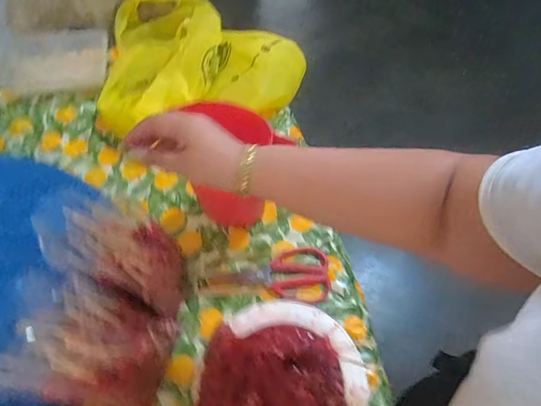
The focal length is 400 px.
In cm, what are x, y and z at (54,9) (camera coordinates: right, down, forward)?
(-54.9, -49.5, 103.9)

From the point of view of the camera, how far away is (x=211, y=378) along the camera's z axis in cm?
56.2

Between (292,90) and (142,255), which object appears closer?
(142,255)

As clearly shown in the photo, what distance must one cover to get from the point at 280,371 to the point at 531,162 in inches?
17.33

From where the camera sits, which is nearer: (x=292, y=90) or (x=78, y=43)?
(x=292, y=90)

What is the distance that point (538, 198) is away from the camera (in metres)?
0.258

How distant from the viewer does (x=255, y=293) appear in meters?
0.673

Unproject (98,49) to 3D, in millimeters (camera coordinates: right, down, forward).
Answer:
(-421, -378, 994)

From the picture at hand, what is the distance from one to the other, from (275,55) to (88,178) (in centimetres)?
47.2

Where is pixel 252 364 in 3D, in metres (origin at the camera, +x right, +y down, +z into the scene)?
(-0.025, 0.233, 0.580)

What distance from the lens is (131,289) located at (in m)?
0.542

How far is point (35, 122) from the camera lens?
2.875ft

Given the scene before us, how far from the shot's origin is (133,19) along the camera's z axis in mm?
946

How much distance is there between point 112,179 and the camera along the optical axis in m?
0.802

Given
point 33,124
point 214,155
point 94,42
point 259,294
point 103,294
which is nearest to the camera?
point 214,155

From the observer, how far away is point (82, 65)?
99.8cm

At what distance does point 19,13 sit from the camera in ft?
3.410

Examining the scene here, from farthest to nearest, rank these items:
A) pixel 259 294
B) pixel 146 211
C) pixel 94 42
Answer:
1. pixel 94 42
2. pixel 146 211
3. pixel 259 294

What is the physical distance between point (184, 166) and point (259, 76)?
499 mm

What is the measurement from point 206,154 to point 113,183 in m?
0.442

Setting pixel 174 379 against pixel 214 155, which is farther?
pixel 174 379

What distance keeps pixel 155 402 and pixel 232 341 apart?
0.142 m

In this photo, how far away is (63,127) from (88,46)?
0.867 ft
